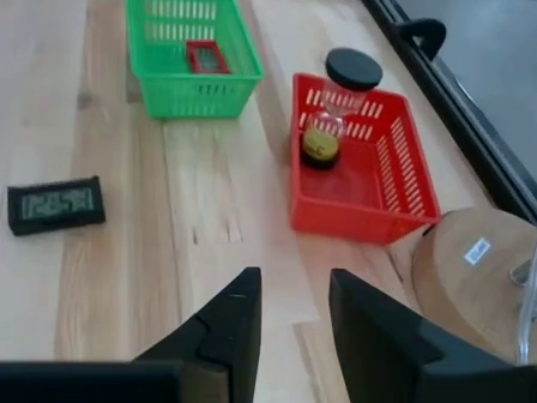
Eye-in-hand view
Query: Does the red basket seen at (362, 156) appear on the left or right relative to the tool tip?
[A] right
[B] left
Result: [A]
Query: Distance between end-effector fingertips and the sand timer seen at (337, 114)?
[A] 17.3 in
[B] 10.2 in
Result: [B]
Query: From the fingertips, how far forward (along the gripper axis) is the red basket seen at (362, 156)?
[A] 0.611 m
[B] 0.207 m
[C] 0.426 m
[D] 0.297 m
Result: [D]
